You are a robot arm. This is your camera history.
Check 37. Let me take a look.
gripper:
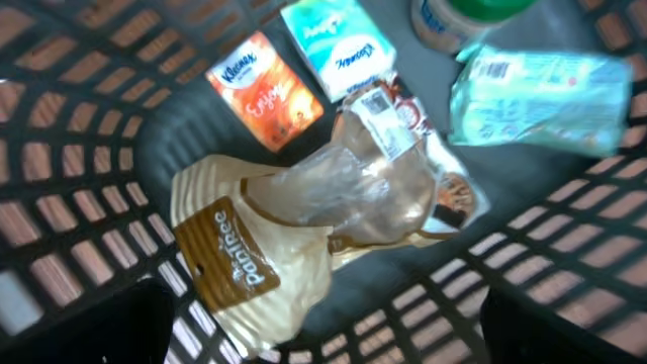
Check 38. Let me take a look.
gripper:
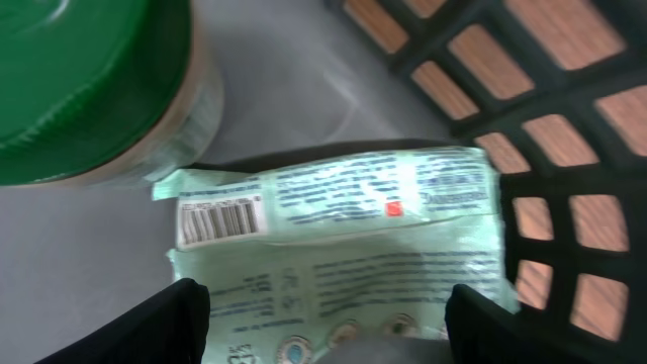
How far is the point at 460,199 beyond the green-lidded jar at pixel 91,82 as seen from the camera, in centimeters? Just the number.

6.5

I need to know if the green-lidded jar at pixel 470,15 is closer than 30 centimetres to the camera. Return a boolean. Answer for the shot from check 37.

True

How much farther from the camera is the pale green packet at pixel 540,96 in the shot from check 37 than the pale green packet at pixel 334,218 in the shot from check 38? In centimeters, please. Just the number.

13.0

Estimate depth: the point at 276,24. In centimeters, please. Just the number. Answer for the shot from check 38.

12.8

